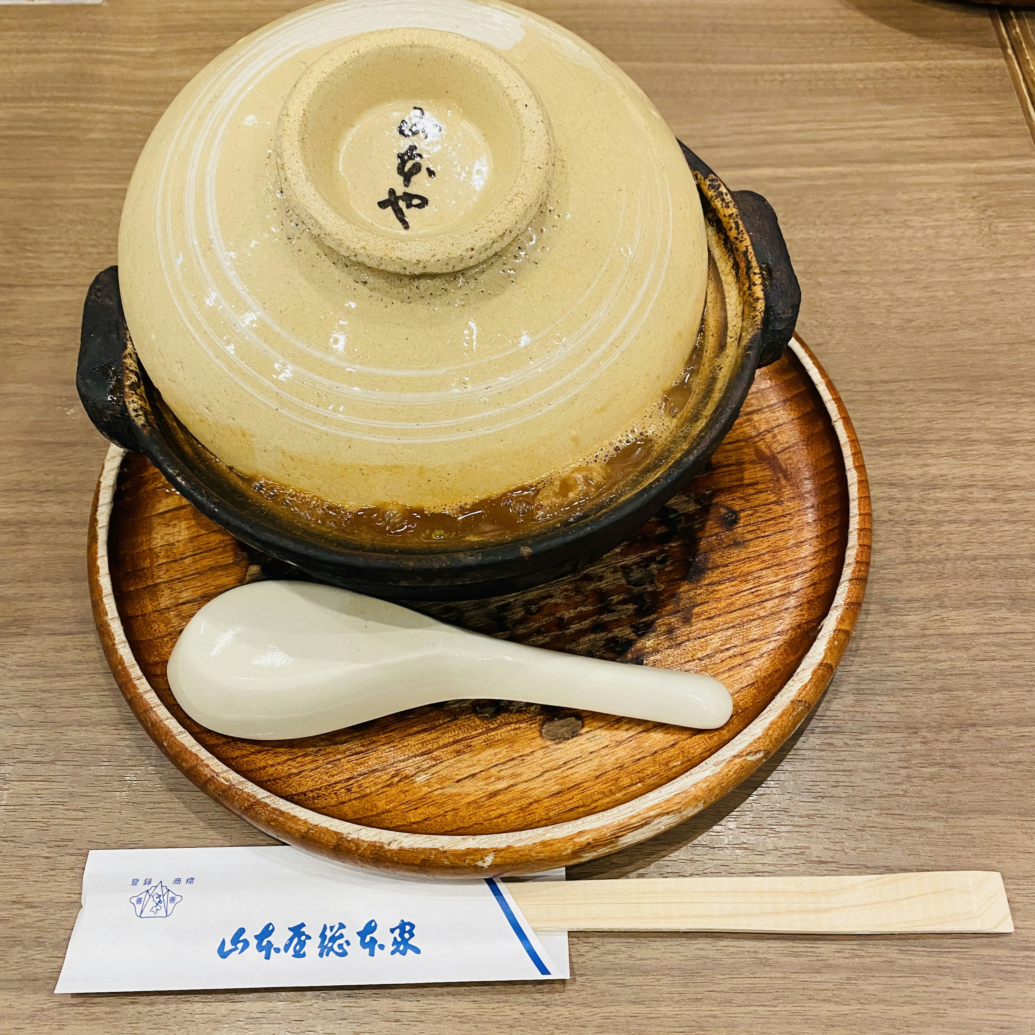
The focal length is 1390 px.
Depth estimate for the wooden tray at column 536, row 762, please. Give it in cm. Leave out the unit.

36.3

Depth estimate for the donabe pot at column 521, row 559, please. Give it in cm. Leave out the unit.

31.6

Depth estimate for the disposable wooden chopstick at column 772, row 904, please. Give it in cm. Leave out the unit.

37.0

